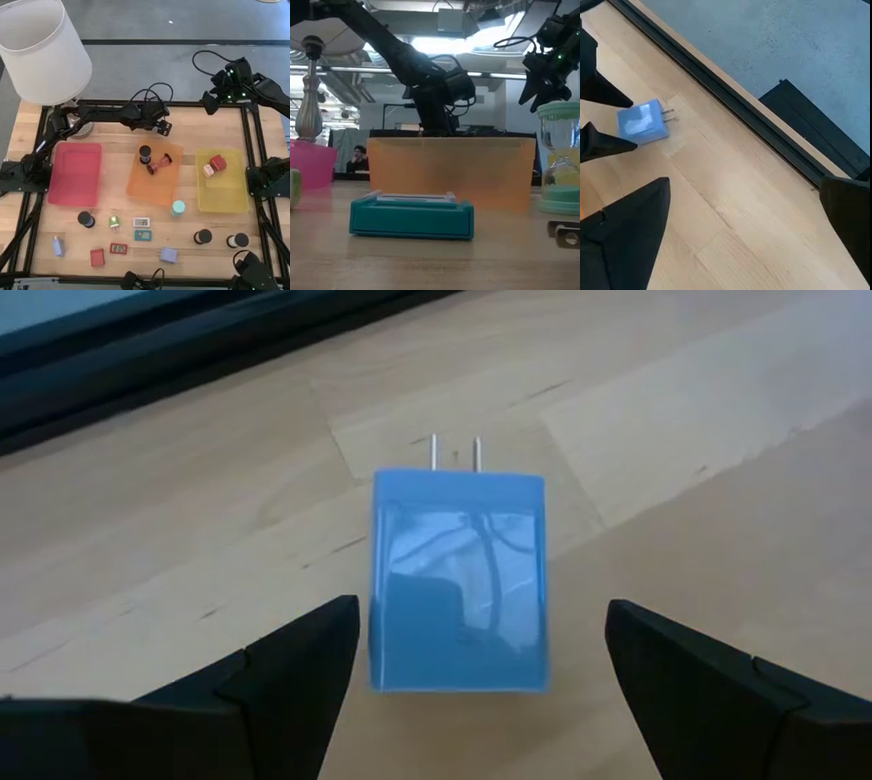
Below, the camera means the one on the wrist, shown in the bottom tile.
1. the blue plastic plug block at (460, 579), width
The blue plastic plug block at (460, 579): about 4.3 cm.
